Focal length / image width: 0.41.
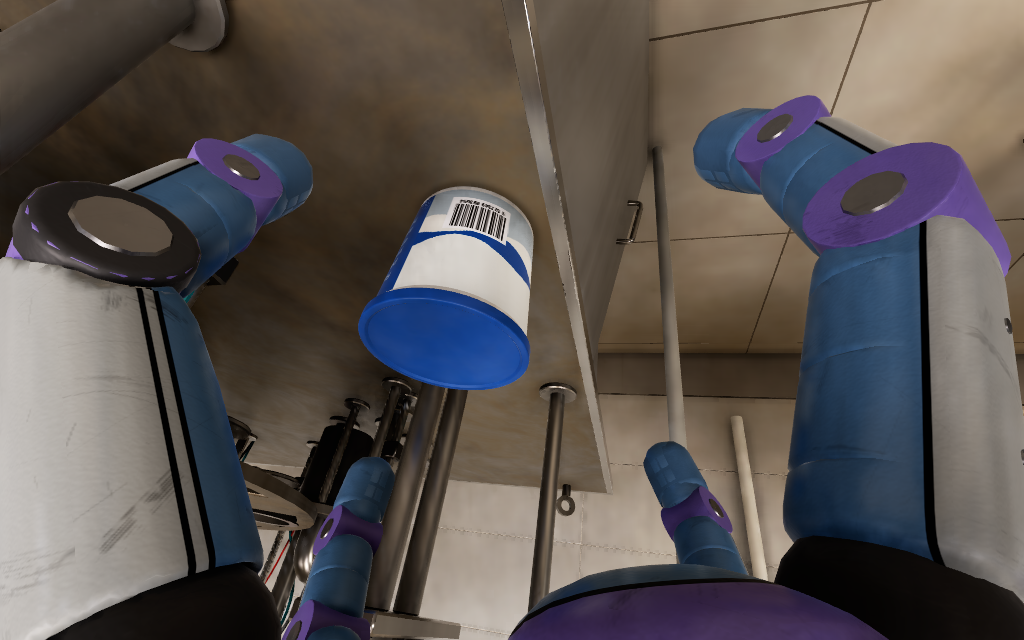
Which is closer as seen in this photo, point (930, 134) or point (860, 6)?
point (860, 6)

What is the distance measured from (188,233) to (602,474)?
0.94m

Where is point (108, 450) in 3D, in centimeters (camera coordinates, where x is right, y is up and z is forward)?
(-4.5, -1.5, 5.0)

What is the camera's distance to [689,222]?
1.33 metres

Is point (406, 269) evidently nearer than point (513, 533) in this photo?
Yes

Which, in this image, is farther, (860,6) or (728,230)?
(728,230)

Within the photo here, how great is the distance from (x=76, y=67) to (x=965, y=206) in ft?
1.06

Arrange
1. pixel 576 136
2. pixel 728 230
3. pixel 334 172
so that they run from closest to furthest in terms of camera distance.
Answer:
pixel 334 172
pixel 576 136
pixel 728 230

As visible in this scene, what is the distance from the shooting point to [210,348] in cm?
68.9

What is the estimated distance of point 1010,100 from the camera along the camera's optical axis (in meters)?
0.95

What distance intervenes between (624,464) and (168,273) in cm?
179.5

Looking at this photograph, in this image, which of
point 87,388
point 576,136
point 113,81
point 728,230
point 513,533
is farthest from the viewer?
point 513,533

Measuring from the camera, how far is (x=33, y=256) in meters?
0.06

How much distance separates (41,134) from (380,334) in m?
0.20

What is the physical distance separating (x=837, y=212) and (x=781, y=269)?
159.1 cm

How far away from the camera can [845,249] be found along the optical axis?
70 mm

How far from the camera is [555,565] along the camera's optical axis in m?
1.55

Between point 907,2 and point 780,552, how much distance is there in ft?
4.84

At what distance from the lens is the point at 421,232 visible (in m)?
0.33

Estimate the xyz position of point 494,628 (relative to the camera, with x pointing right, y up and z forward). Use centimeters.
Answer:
(-5.9, -103.3, 148.6)

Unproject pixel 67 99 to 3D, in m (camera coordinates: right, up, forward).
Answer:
(-0.207, 0.102, 0.206)

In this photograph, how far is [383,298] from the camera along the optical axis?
0.29m

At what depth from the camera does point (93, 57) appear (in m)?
0.21
